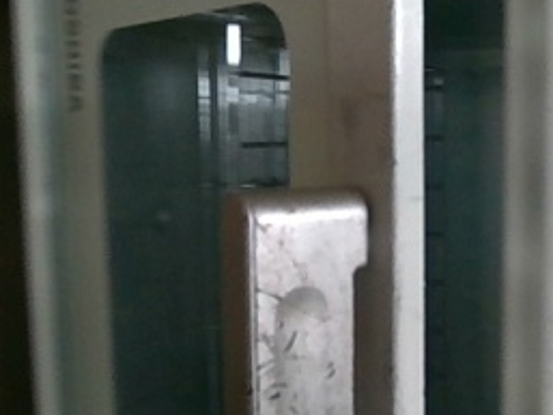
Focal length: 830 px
(1) Estimate depth: the pale handle near (300, 340). Tell me briefly.
Solution: Close to 5.9 inches.
(2) How far from the camera would you say pixel (263, 201) is? Tell me briefly.
Solution: Estimated at 5.8 inches.
(3) Tell me: pixel (390, 291) or pixel (192, 22), which is nearer the camera? Tell me briefly.
Solution: Pixel (390, 291), by the look of it.
(4) what depth is pixel (285, 353) at
Tell me briefly.
Solution: 5.8 inches, roughly.
(5) How far off is pixel (52, 381) from whoever took this picture? Answer in a sentence.
Solution: I'd say 11.4 inches.
(6) How far back from the lens is pixel (323, 375)? Tell me briefly.
Solution: 6.1 inches.
(7) If I'm looking through this camera, how far away is pixel (87, 41)? Tell me briefly.
Solution: Around 10.6 inches.
